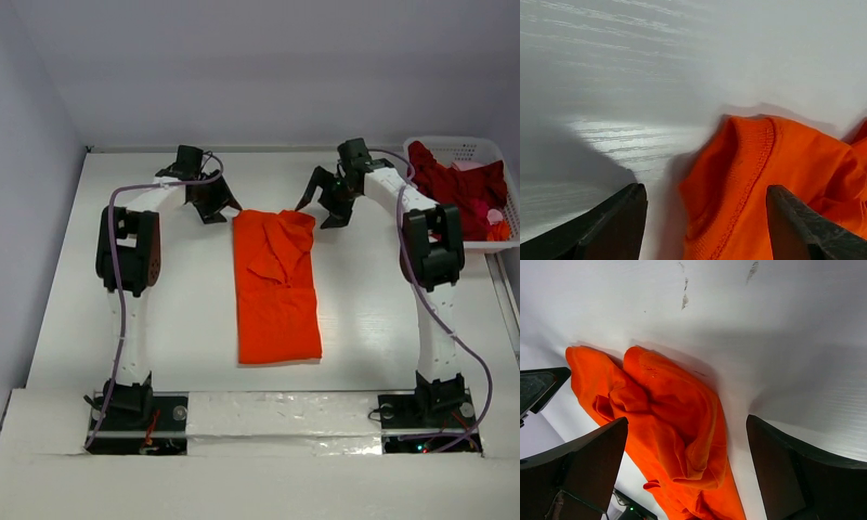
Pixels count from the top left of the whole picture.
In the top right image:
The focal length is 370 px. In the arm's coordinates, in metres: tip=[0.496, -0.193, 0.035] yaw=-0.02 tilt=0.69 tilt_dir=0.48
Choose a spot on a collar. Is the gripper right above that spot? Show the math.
Collar: at (731, 203)
Spot straight below the gripper: (690, 176)
Error right in the image ≈ 0.014 m
Error up in the image ≈ -0.014 m
Image right, in the arm's axes = (cos(yaw), sin(yaw)) = (cos(-0.02), sin(-0.02)) = (1.000, -0.020)
Image up, in the arm's axes = (-sin(yaw), cos(yaw)) = (0.020, 1.000)
Move = error right · image right + error up · image up = 0.014 · (1.000, -0.020) + (-0.014) · (0.020, 1.000) = (0.014, -0.014) m
Target = tip + move = (0.496, -0.193) + (0.014, -0.014) = (0.510, -0.207) m
Length of the move = √(0.014² + (-0.014)²) = 0.01980 m
Lined up (within 0.02 m)? 0.01980 < 0.02, so yes
